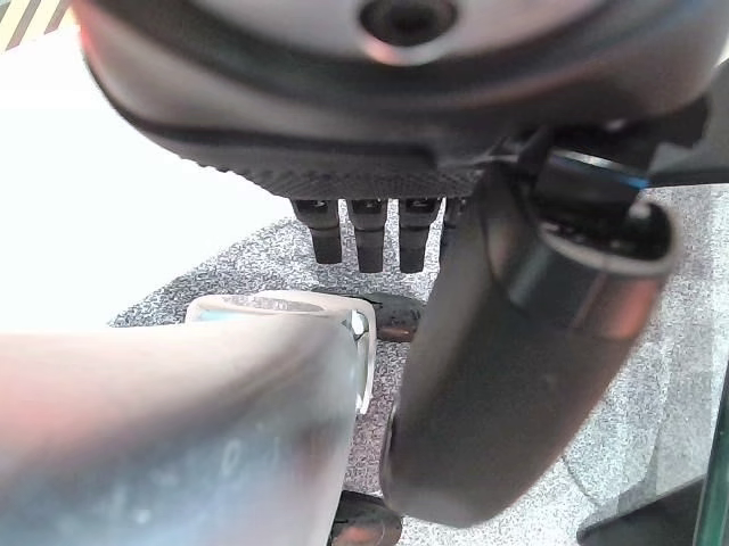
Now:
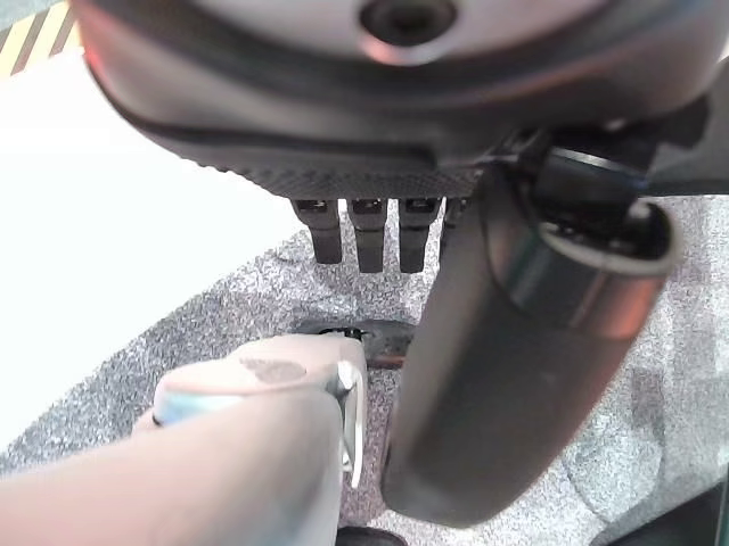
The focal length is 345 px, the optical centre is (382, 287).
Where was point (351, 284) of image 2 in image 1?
hidden
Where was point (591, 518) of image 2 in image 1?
[583, 500]
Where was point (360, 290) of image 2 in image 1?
hidden
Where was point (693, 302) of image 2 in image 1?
[693, 295]
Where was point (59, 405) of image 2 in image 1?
hidden
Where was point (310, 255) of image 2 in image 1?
hidden
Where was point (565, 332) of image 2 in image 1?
on the gripper
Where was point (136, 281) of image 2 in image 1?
[152, 240]
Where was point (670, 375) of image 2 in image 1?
[667, 366]
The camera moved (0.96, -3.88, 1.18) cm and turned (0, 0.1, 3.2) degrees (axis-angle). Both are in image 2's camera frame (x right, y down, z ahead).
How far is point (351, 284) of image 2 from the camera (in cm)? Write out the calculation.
In image 1: hidden, so can't triangulate
Depth ≈ 49.8 cm
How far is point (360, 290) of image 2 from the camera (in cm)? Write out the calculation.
In image 1: hidden, so can't triangulate
Depth ≈ 49.9 cm
